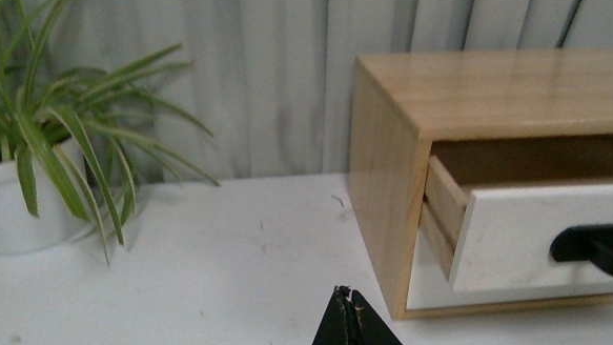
Quick sanity check: is the potted plant at (23, 173) closer than 50 centimeters to the end effector tips? Yes or no? Yes
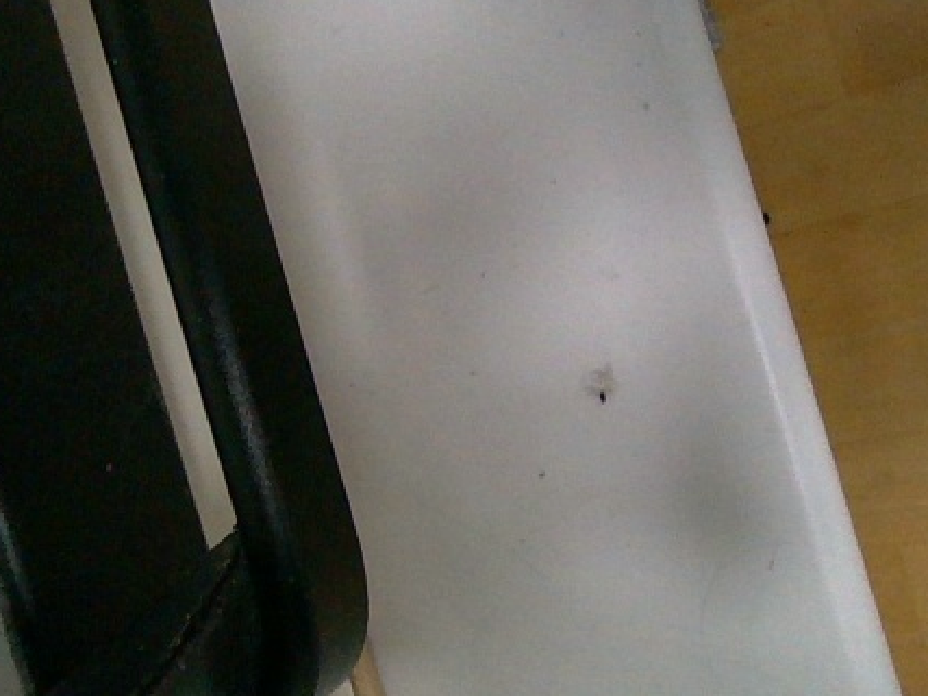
Quick sanity check: is the handle at (246, 342) closer than 9.7 centimeters to the end effector tips? Yes or no? Yes
